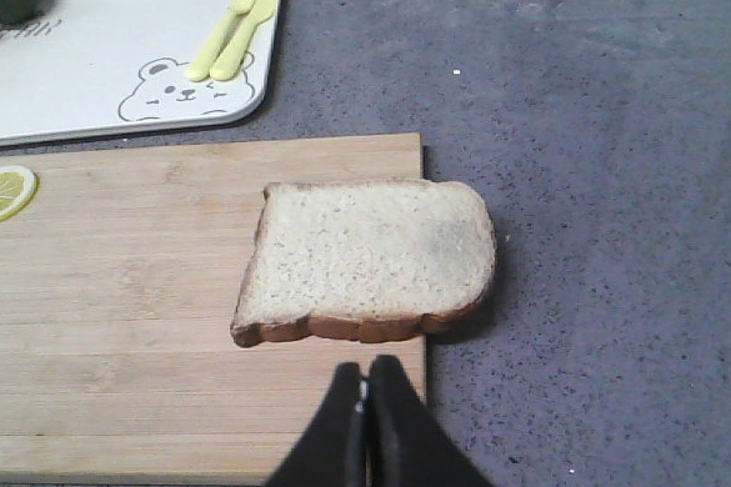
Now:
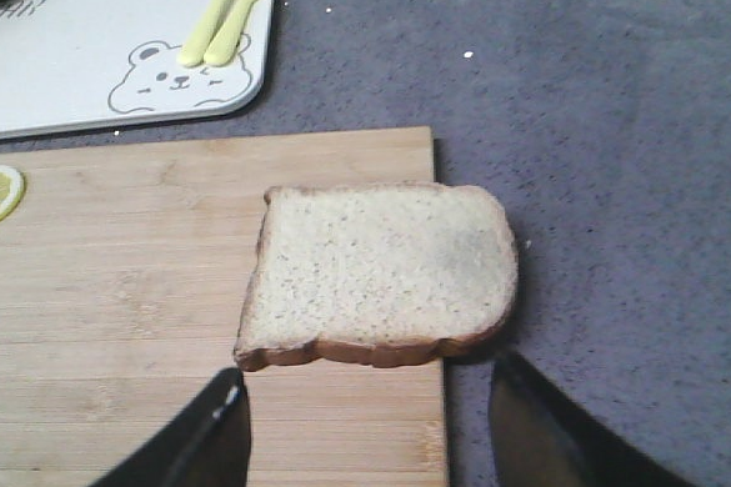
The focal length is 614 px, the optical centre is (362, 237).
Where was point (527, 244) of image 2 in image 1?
[507, 238]
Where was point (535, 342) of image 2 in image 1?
[511, 324]
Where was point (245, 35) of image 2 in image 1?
[249, 54]
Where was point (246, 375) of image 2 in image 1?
[242, 350]
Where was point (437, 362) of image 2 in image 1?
[420, 338]
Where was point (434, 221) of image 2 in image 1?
[419, 213]
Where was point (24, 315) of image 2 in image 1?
[34, 298]
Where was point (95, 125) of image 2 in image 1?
[105, 132]
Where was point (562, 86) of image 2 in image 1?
[542, 100]
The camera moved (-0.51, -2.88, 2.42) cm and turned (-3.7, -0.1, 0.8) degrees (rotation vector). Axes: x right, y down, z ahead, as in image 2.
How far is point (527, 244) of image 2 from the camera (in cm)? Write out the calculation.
Match in image 1: (507, 238)
Lens distortion: small
With the camera's turn undone = (507, 238) rotated by (3.7, 0.1, -0.8) degrees = (508, 196)
Disparity in y = 196 - 244 = -48 px
Pixels from centre = 196 - 237 = -41 px
Depth = (focal length × move down - pixels from centre × move ahead) / disparity = (614 × (-2.88) - (-41) × 2.42) / (-48) = (-1768.32 - (-99.22)) / (-48) = -1669.1 / (-48) = 34.8 cm
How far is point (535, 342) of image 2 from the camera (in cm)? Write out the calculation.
Match in image 1: (511, 324)
Lens distortion: small
With the camera's turn undone = (511, 324) rotated by (3.7, 0.1, -0.8) degrees = (512, 282)
Disparity in y = 282 - 342 = -60 px
Pixels from centre = 282 - 237 = 45 px
Depth = (focal length × move down - pixels from centre × move ahead) / disparity = (614 × (-2.88) - 45 × 2.42) / (-60) = (-1768.32 - 108.9) / (-60) = -1877.22 / (-60) = 31.3 cm
